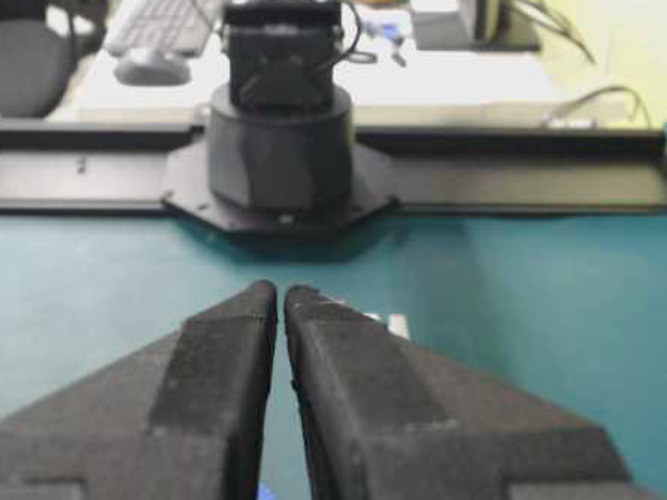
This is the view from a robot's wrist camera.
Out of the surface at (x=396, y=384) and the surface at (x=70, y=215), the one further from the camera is the surface at (x=70, y=215).
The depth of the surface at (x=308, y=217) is 68cm.
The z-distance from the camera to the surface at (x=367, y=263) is 66cm.
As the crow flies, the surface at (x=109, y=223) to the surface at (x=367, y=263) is 19cm.
